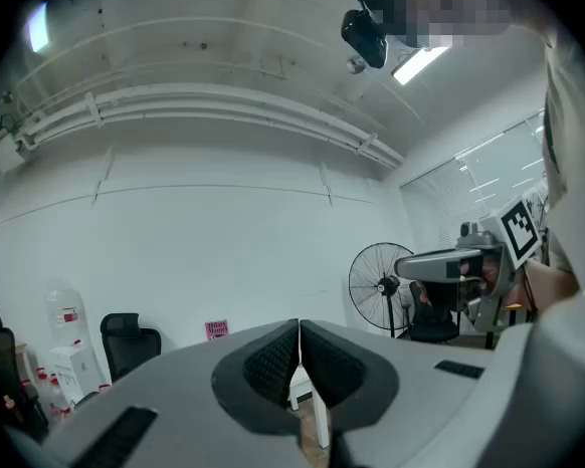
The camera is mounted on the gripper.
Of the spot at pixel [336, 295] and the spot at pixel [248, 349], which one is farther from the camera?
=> spot at pixel [336, 295]
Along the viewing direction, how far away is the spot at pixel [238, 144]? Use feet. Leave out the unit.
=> 5.1
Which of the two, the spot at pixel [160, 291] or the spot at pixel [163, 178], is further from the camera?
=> spot at pixel [163, 178]
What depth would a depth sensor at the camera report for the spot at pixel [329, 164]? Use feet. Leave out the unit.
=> 6.8
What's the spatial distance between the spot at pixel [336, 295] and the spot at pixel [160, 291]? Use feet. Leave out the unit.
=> 5.1
